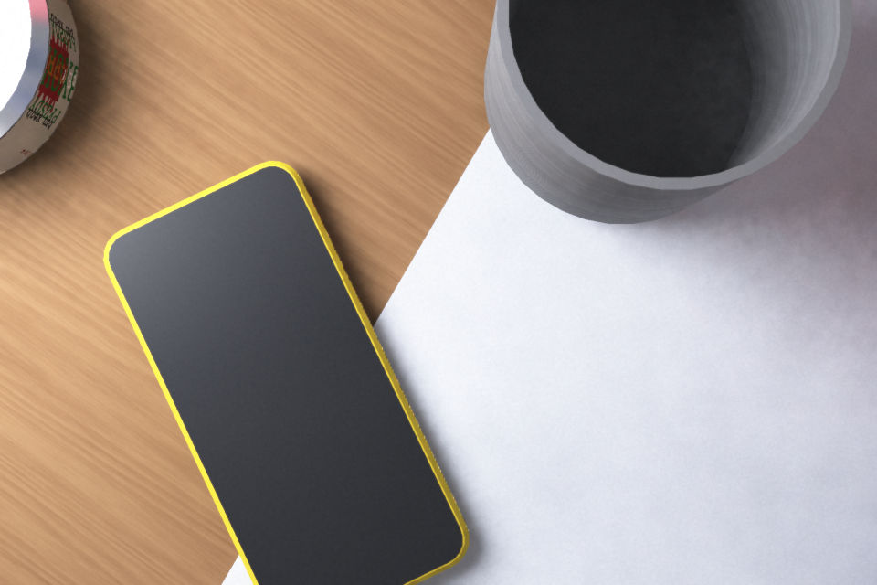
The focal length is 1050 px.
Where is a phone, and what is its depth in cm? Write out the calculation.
Pixel: (284, 388)
Edges: (188, 445), (384, 351)
Span in pixels = √((384 − 188)² + (445 − 351)²) = 217 px
Actual span ≈ 6.9 cm
Depth = focal length × actual span / span in pixels = 1050 × 6.9 / 217 = 33.4 cm
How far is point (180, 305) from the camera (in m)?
0.337
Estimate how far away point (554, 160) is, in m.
0.285
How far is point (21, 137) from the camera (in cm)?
32.9
